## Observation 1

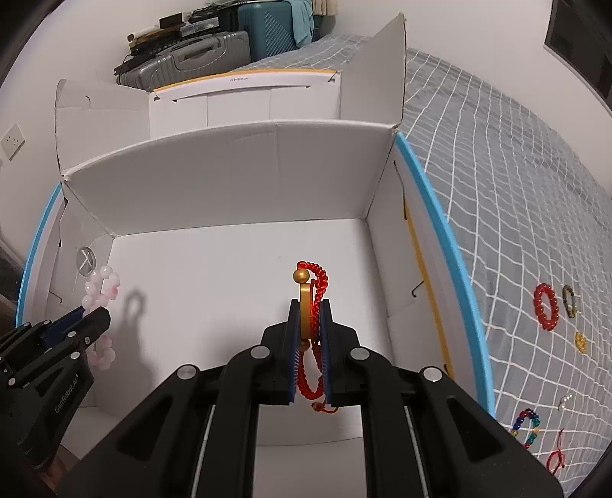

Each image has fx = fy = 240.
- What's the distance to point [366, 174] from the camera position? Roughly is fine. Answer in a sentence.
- The camera is 20 centimeters from point [366, 174].
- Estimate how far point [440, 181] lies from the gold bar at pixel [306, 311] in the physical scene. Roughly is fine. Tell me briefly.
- Approximately 32 centimeters.
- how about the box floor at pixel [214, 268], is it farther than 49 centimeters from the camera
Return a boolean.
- false
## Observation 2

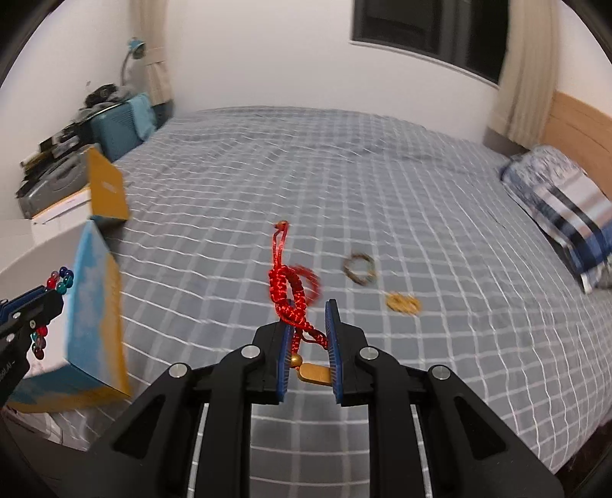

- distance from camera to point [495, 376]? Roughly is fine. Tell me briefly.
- 22 centimeters, roughly.
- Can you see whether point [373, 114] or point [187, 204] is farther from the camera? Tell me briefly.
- Probably point [373, 114].
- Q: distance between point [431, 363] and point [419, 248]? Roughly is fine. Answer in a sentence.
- It comes to 23 centimeters.
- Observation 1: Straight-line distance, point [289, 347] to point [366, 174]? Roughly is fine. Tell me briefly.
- Roughly 17 centimeters.
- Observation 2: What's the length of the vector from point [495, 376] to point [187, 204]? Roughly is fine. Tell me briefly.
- About 67 centimeters apart.
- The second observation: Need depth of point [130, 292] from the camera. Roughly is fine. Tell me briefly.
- Close to 29 centimeters.
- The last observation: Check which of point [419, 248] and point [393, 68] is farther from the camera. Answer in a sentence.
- It would be point [393, 68].
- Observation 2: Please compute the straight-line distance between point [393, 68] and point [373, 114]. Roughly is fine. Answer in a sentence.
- That's roughly 27 centimeters.
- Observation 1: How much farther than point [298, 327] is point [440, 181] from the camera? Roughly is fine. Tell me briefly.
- Roughly 22 centimeters farther from the camera.
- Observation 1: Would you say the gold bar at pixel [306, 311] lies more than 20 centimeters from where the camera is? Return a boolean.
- false
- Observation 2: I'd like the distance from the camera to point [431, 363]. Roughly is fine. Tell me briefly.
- Close to 25 centimeters.
